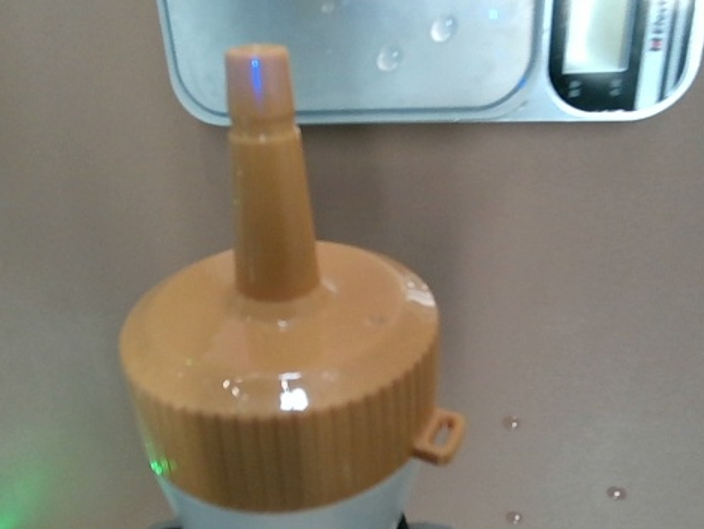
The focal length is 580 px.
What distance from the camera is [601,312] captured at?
27.2cm

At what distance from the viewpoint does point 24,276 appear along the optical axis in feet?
1.156

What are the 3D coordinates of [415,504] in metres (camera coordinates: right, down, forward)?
(0.039, 0.147, 0.348)

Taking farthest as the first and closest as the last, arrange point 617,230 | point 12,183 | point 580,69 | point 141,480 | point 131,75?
point 141,480
point 12,183
point 131,75
point 617,230
point 580,69

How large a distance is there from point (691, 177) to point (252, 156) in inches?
8.72

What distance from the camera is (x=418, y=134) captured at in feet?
0.857

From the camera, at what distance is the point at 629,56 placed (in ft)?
0.693

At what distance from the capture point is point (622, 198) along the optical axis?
0.250m

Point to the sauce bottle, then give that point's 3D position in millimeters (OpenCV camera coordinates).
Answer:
(283, 421), at (-9, 22, 79)

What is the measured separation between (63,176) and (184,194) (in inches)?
2.86

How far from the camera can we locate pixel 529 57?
0.677ft

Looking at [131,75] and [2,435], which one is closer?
[131,75]

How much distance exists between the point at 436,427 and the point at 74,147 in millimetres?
280

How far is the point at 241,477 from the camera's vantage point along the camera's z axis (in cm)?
8.3

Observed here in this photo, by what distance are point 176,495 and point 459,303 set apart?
21.3cm

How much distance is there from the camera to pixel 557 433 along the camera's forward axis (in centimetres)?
30.3

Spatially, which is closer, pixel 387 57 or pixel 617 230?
pixel 387 57

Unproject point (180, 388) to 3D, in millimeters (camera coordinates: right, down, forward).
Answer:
(-24, 18, 82)
